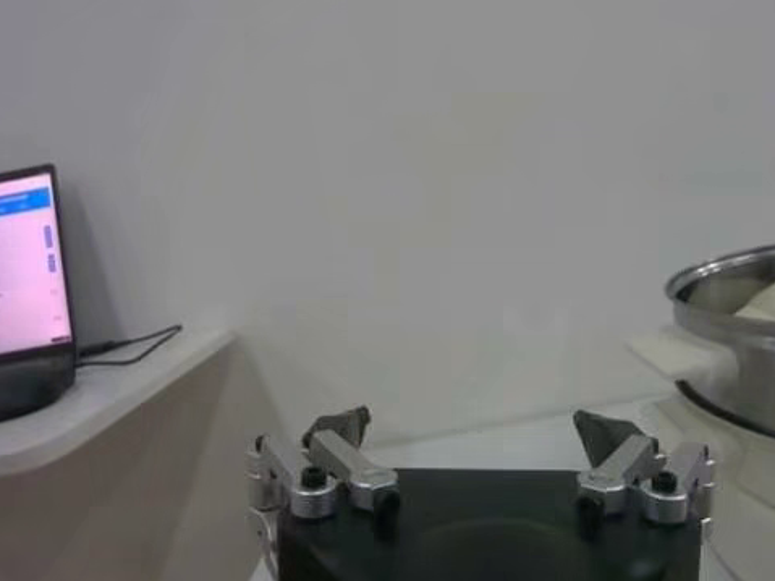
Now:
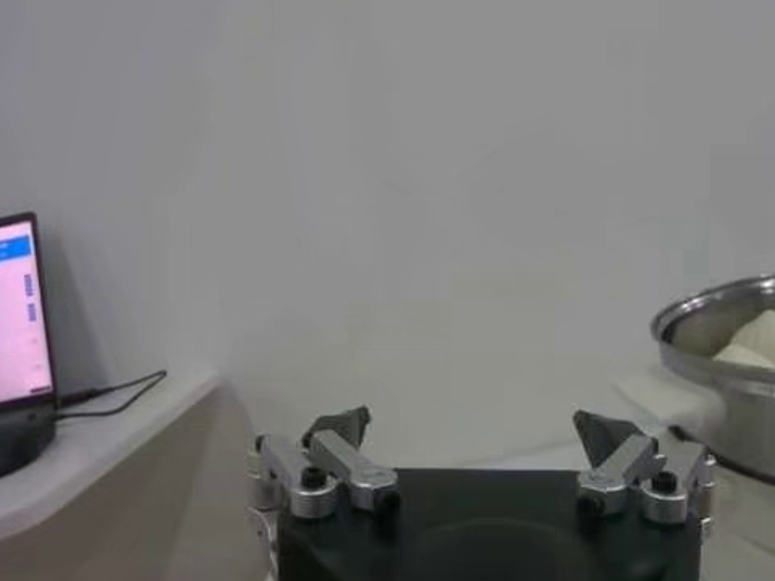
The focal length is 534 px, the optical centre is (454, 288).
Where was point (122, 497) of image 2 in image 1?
[138, 447]
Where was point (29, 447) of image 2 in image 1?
[52, 390]
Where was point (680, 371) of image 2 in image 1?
[694, 329]
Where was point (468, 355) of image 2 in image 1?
[479, 318]
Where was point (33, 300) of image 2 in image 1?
[52, 251]
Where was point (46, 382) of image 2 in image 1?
[65, 332]
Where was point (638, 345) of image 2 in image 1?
[650, 313]
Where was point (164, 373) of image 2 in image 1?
[179, 327]
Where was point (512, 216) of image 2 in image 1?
[528, 179]
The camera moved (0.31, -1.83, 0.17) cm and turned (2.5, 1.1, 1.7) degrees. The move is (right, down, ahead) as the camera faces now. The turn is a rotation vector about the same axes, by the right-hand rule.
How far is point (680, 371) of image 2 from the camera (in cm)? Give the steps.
Same point in image 1: (694, 329)
Lens distortion: small
Without the rotation = (694, 329) rotated by (-2.5, -1.1, -1.7) degrees = (684, 345)
Shift in y = 345 - 371 = -26 px
Pixels from centre = 345 - 288 = 57 px
Depth = (focal length * move down - pixels from centre * move ahead) / shift = (534 * (-1.83) - 57 * 0.17) / (-26) = (-977.22 - 9.69) / (-26) = -986.91 / (-26) = 38.0 cm
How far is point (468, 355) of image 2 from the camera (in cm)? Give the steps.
Same point in image 1: (479, 318)
Lens distortion: small
Without the rotation = (479, 318) rotated by (-2.5, -1.1, -1.7) degrees = (470, 341)
Shift in y = 341 - 355 = -14 px
Pixels from centre = 341 - 288 = 53 px
Depth = (focal length * move down - pixels from centre * move ahead) / shift = (534 * (-1.83) - 53 * 0.17) / (-14) = (-977.22 - 9.01) / (-14) = -986.23 / (-14) = 70.4 cm
